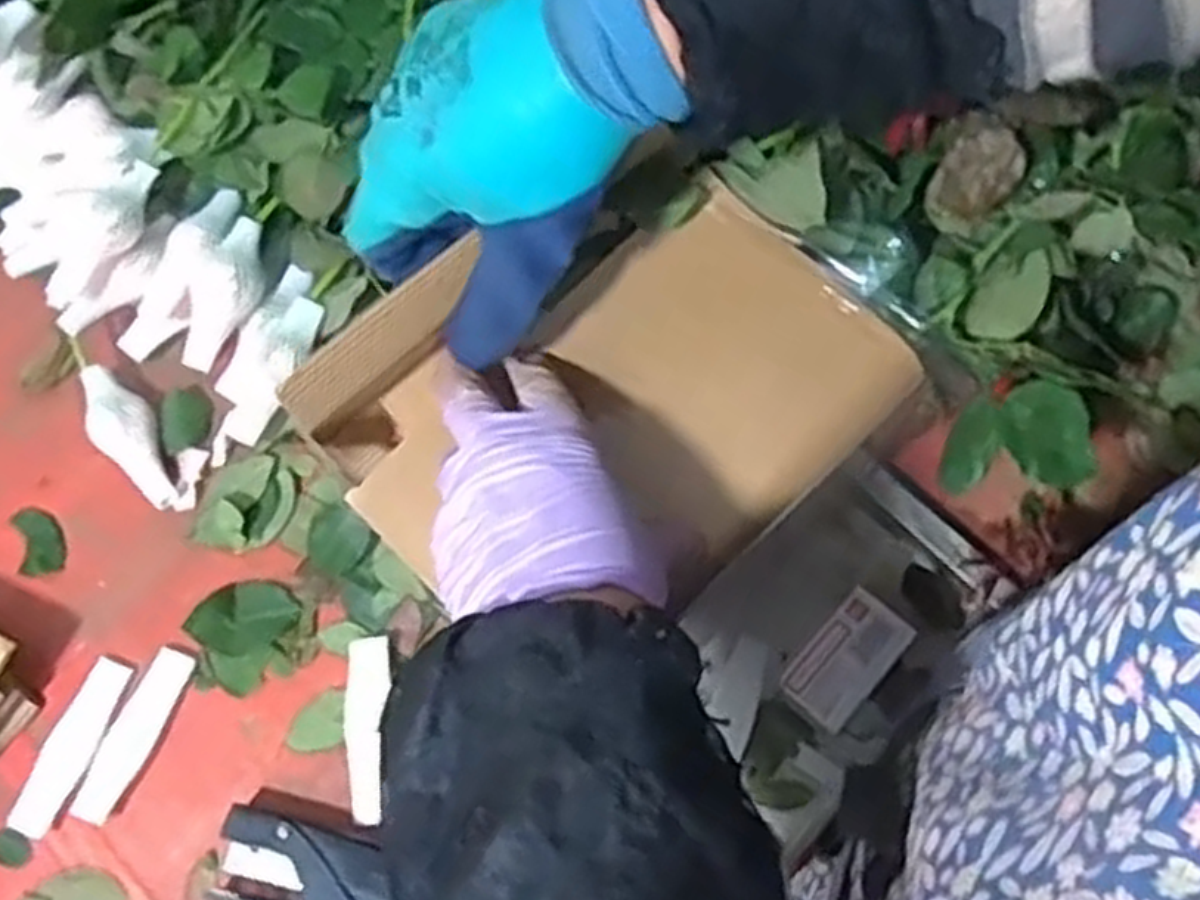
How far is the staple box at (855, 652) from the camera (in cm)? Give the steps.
Edges: (890, 607), (799, 715)
True span ≈ 7.0 cm
Span in the image = √((890 - 799)² + (715 - 607)²) = 141 px
Focal length ≈ 1130 px
Distance = focal length · true span / span in the image = 1130 · 7.0 / 141 = 56.1 cm
